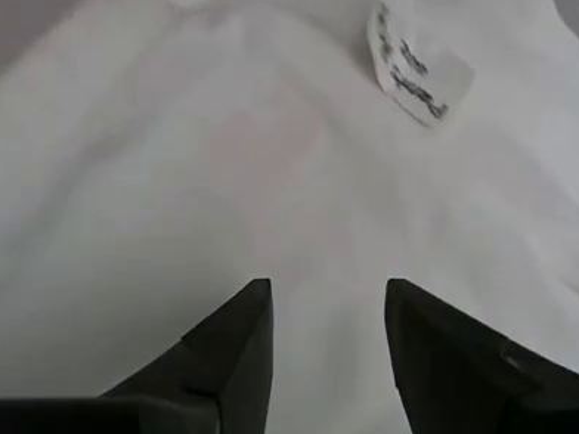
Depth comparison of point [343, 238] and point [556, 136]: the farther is point [556, 136].
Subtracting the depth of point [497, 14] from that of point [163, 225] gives -3.8 in.
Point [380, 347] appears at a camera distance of 5.6 in.
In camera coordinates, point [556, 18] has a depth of 9.5 in.
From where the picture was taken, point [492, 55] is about 8.3 in away.
